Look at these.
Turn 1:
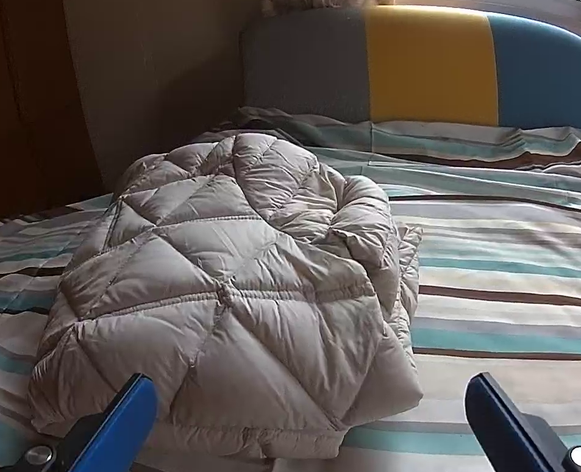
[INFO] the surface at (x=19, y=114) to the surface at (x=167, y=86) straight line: 25.7in
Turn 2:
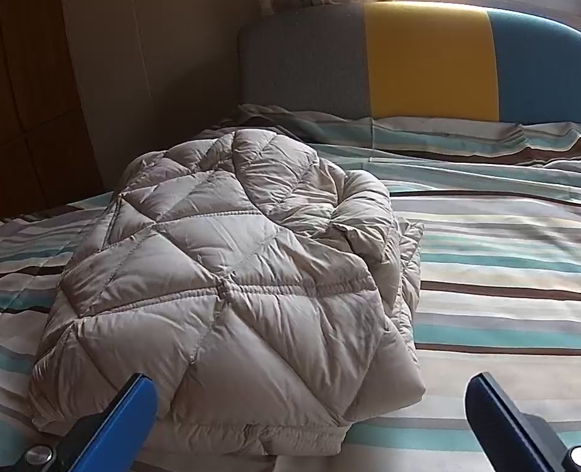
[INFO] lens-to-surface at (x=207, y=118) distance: 58.4in
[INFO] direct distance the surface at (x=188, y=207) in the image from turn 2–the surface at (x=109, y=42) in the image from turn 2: 61.4in
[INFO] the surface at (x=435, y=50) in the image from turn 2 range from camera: 35.8in
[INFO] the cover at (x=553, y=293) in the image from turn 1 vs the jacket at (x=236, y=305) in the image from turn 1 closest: the jacket
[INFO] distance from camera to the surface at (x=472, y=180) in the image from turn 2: 25.5in
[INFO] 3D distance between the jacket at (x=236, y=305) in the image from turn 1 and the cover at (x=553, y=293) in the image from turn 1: 13.2in
